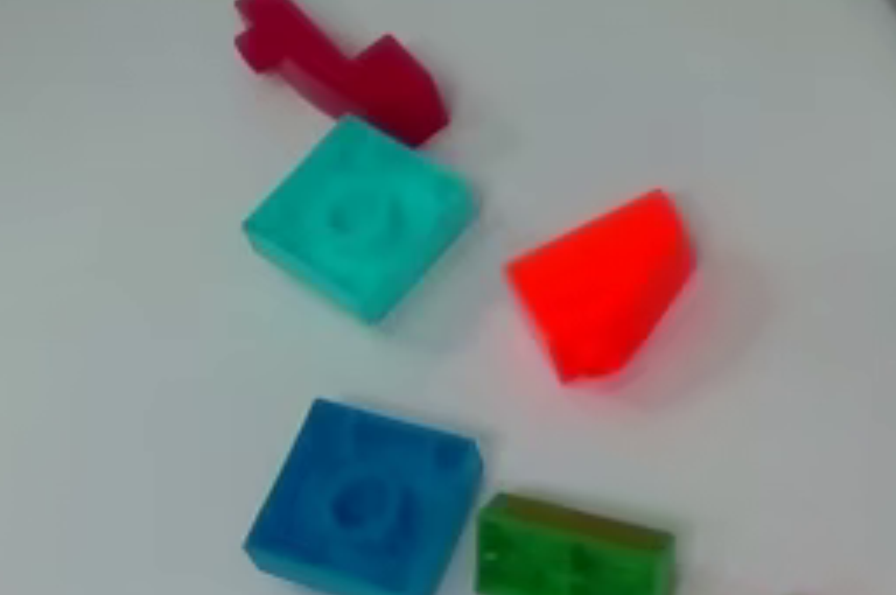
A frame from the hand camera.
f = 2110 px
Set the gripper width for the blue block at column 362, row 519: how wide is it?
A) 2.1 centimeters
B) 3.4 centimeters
B
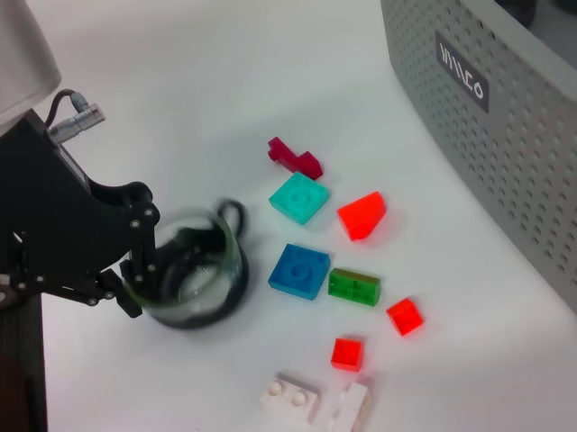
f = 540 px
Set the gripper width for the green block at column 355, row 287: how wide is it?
1.7 centimeters
